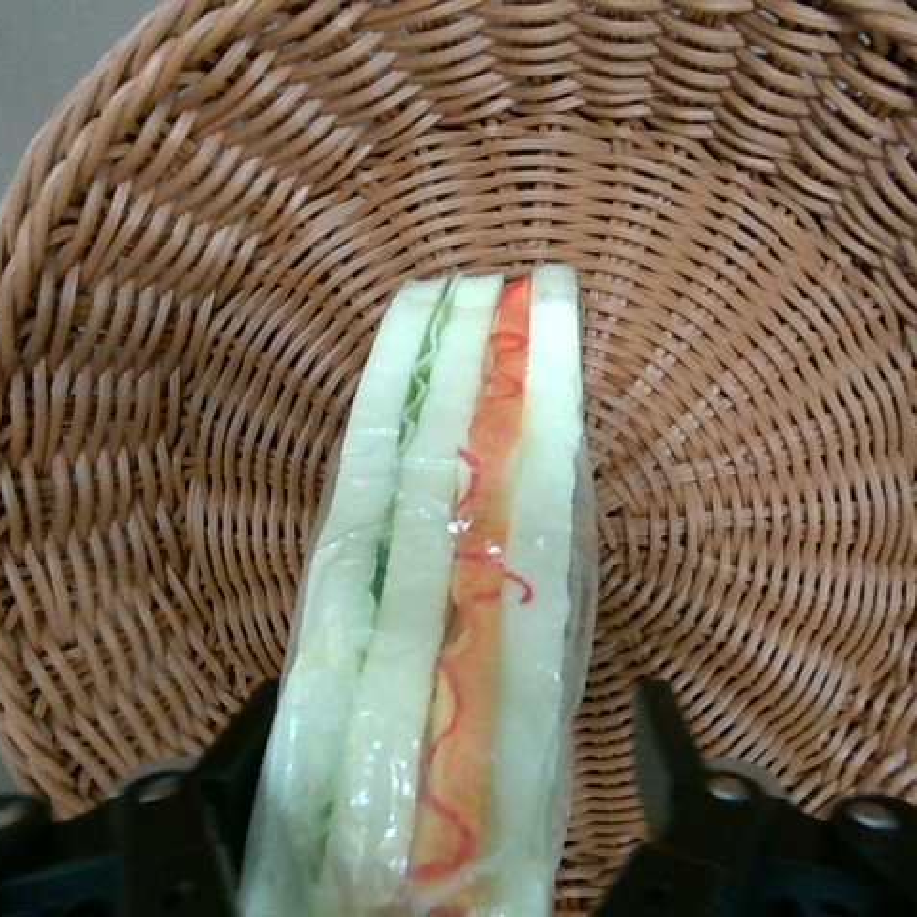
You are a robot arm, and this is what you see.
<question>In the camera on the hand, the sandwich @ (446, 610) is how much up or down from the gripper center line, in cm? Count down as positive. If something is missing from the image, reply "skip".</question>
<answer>-3.2</answer>
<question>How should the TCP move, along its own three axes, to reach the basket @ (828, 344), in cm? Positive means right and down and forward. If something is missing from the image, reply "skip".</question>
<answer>(9.4, -7.9, 4.8)</answer>
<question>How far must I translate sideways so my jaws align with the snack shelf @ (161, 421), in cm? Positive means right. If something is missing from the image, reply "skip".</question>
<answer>skip</answer>
